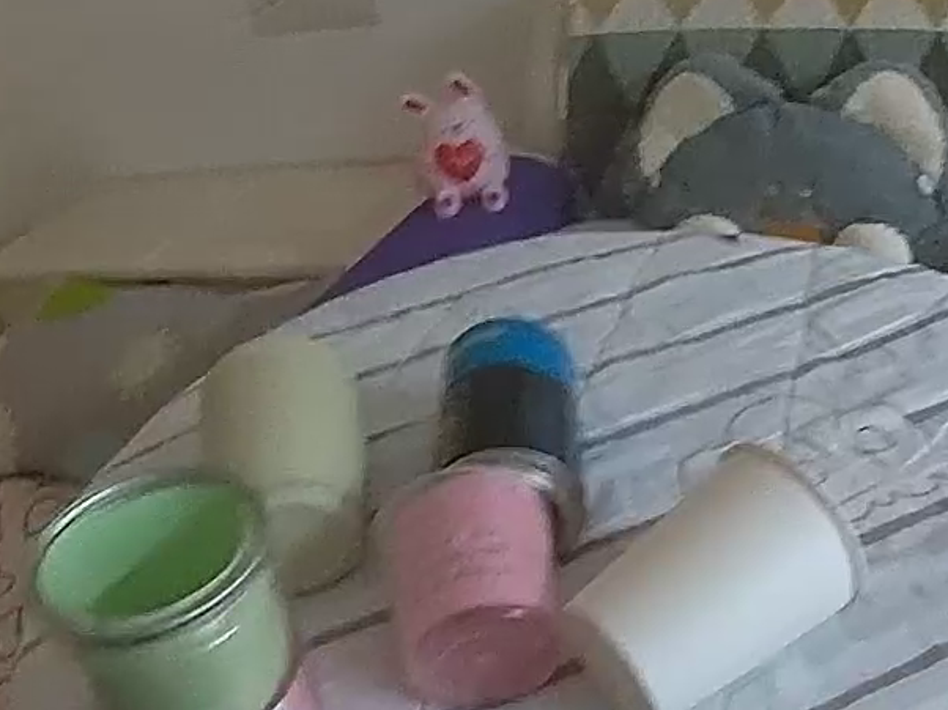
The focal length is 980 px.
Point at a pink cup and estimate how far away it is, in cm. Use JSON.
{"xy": [470, 532], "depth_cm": 34.3}
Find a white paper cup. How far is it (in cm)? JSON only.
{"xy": [750, 561], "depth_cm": 31.2}
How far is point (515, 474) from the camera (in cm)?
37.1
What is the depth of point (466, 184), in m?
1.104
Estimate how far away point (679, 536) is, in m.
0.324
